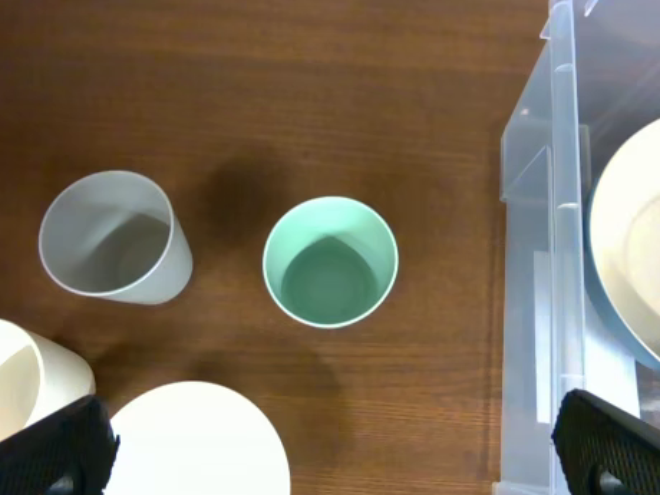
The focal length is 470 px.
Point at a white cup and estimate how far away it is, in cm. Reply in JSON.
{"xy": [114, 247], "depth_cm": 33.4}
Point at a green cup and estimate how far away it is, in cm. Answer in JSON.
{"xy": [330, 258], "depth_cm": 34.6}
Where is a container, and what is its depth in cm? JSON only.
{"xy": [649, 56], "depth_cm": 30.2}
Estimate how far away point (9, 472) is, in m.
0.066
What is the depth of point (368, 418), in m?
0.322
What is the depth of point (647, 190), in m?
0.348
